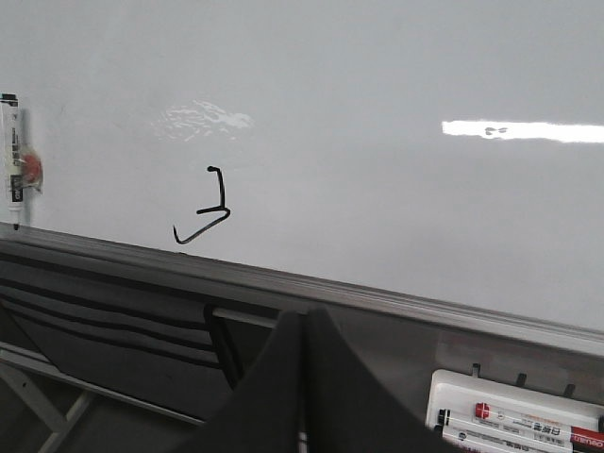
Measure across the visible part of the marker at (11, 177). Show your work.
Physical size ≈ 14.5 cm
Endpoints: (7, 93), (15, 230)
Apparent size = √((15 - 7)² + (230 - 93)²) = 137 px
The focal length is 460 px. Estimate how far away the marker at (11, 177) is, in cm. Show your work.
Distance from the camera = focal length · physical size / apparent size = 460 · 14.5 / 137 = 48.7 cm
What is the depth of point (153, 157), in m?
0.429
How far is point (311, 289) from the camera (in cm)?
38.8
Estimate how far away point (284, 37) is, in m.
0.363
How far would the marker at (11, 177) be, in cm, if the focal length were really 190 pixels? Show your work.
Distance from the camera = focal length · physical size / apparent size = 190 · 14.5 / 137 = 20.1 cm
